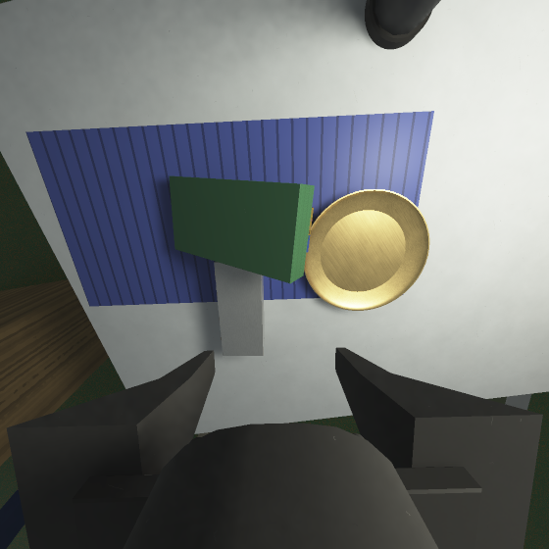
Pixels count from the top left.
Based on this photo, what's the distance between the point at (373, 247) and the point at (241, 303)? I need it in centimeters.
28 cm
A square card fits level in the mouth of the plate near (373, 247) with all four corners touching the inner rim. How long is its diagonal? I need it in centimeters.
23 cm
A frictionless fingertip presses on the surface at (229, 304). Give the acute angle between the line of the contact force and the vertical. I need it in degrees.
0 deg
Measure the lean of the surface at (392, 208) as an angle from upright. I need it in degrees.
71 deg
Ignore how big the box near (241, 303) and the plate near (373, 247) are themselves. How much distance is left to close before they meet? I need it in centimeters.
8 cm
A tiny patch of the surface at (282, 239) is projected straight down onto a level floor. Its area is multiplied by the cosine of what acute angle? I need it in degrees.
32 deg
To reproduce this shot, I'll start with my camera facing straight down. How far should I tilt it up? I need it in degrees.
20 deg
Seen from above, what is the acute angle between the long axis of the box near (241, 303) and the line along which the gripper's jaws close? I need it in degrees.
89 deg
